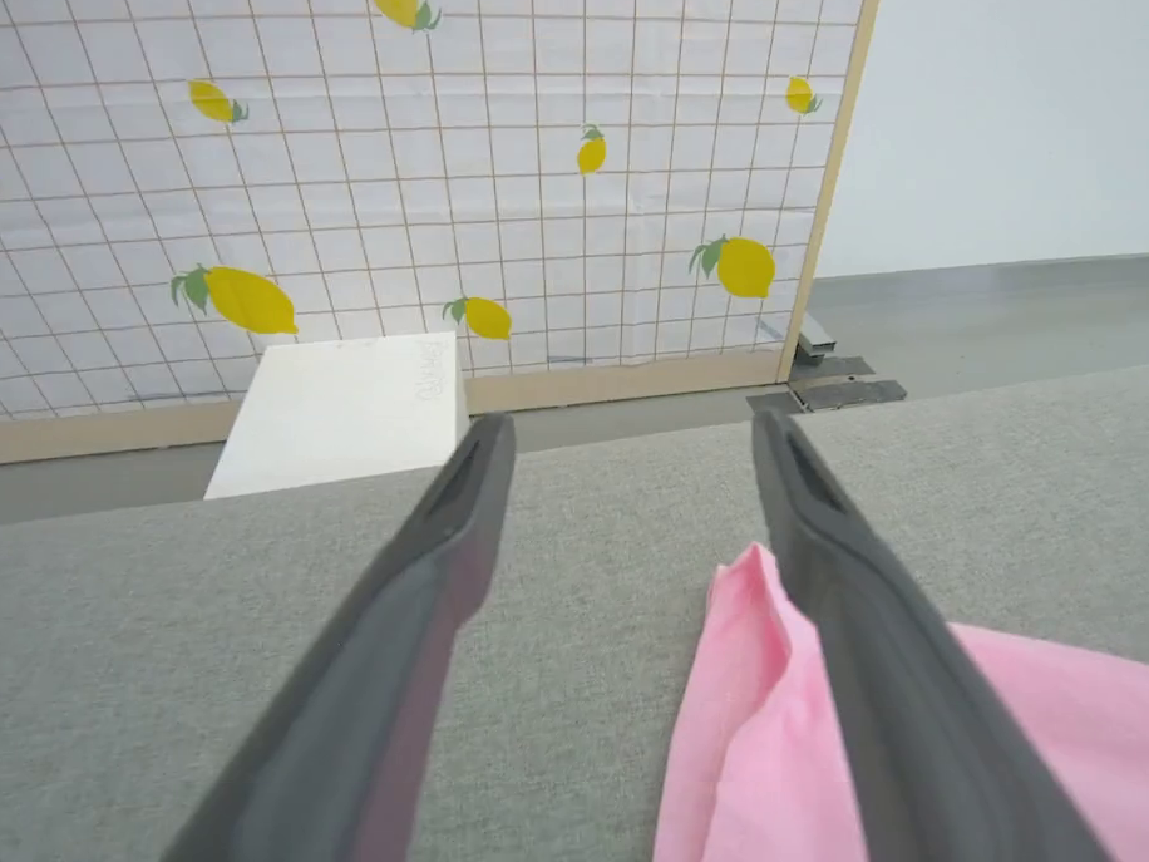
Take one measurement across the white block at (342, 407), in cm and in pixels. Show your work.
Actual size ≈ 22.8 cm
Endpoints: (234, 423), (463, 390)
Apparent size = √((463 − 234)² + (423 − 390)²) = 231 px
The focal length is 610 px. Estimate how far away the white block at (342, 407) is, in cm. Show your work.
Distance = focal length × actual size ÷ apparent size = 610 × 22.8 ÷ 231 = 60.2 cm
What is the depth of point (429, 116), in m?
0.599
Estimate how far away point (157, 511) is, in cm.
26.0
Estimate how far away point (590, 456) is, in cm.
29.2
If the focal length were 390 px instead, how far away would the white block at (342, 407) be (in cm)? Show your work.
Distance = focal length × actual size ÷ apparent size = 390 × 22.8 ÷ 231 = 38.5 cm
